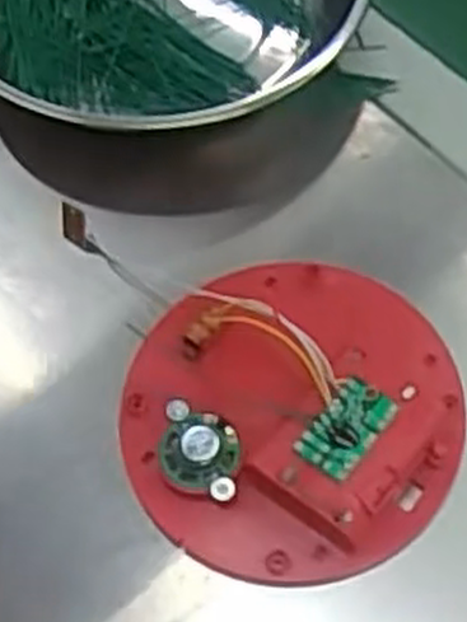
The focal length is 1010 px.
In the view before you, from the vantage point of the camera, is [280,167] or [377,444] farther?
[280,167]

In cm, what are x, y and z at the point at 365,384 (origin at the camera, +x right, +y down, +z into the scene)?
(4.7, 2.6, 35.2)

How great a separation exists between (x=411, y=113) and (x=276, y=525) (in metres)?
0.20

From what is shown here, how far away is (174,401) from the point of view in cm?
36.4

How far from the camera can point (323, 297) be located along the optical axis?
388mm

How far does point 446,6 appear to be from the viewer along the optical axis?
71.6 cm

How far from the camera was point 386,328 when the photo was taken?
37.2 cm

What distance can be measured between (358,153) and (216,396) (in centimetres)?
14.1

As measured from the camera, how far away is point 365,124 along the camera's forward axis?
44.5 centimetres

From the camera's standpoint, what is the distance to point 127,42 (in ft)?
1.48

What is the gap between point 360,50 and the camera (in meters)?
0.46

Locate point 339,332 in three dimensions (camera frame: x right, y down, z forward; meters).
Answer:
(0.040, 0.008, 0.375)

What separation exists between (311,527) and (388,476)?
0.103 ft

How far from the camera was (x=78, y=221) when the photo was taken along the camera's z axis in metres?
0.41

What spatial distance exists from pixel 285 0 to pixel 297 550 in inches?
10.30

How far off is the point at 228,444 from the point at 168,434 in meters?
0.02

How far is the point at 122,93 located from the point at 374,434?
198 millimetres

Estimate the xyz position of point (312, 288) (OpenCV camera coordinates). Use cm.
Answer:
(3.1, -0.9, 39.2)

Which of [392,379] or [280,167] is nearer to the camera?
[392,379]

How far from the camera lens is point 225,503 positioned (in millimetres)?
350
